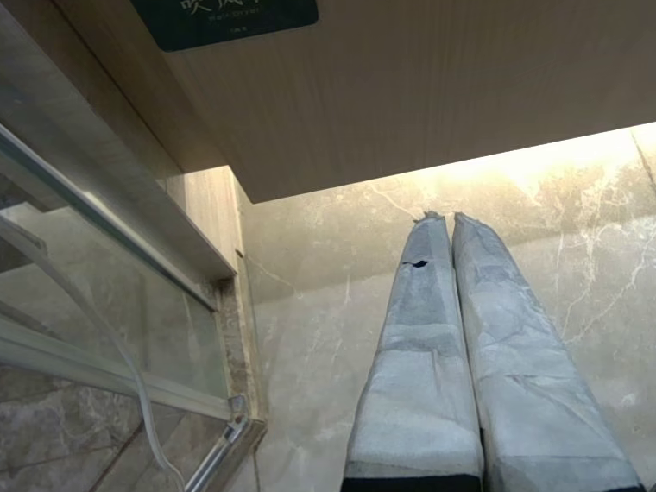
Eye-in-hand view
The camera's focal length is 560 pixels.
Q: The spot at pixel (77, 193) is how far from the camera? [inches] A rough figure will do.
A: Depth: 16 in.
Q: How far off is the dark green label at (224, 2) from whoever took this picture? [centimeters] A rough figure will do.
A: Roughly 38 cm from the viewpoint.
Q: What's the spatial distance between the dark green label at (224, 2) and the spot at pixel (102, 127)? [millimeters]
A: Approximately 119 mm.
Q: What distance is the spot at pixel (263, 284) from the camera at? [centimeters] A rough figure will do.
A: Its depth is about 73 cm.
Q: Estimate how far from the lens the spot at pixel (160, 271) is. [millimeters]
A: It's about 539 mm away.
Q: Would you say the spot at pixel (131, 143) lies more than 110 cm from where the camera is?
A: No
